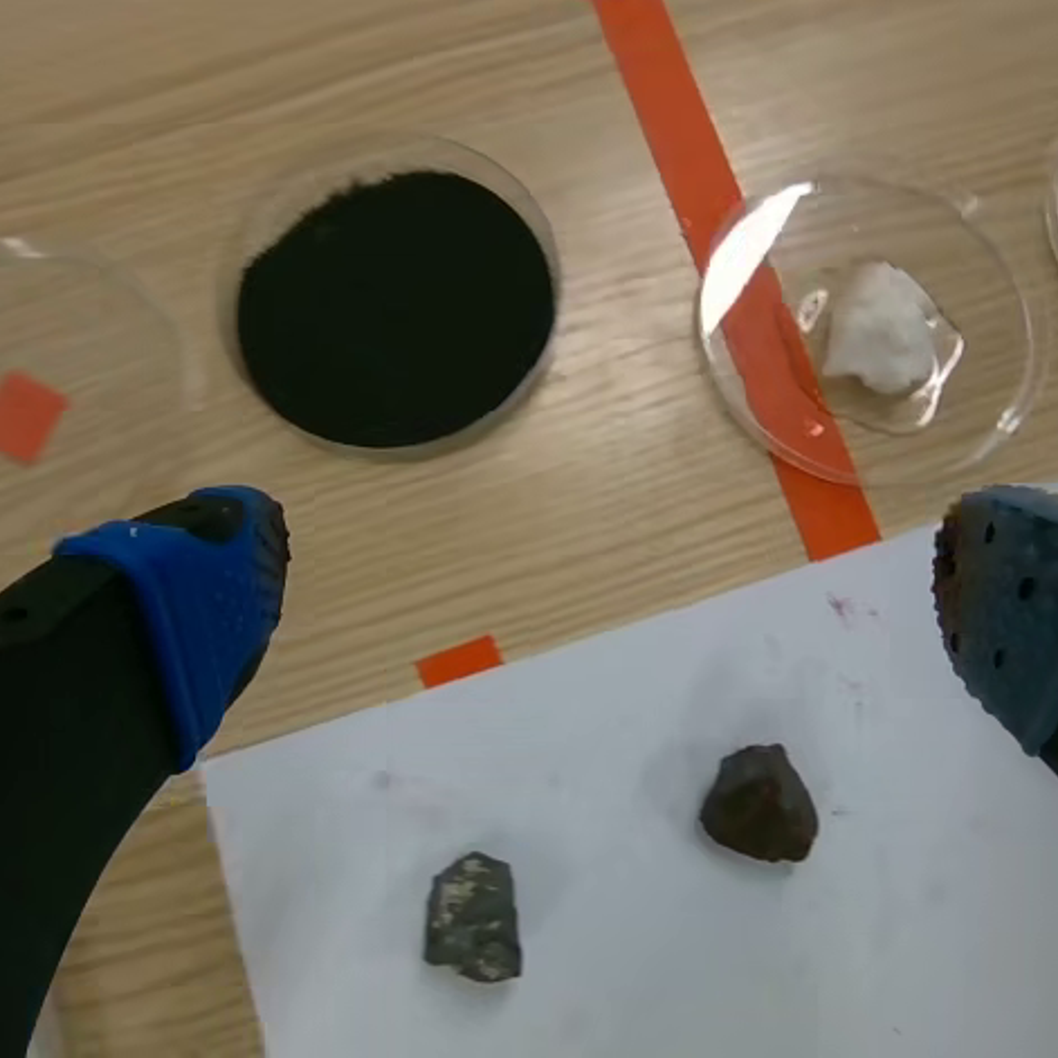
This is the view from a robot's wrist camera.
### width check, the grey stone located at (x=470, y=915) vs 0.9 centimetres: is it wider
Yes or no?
yes

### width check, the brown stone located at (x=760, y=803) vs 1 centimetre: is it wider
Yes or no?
yes

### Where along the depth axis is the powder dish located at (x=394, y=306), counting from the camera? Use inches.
9.2 inches

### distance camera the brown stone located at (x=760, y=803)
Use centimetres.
19.3 centimetres

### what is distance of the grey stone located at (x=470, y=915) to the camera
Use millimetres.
189 millimetres

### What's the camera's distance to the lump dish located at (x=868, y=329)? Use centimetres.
22.3 centimetres

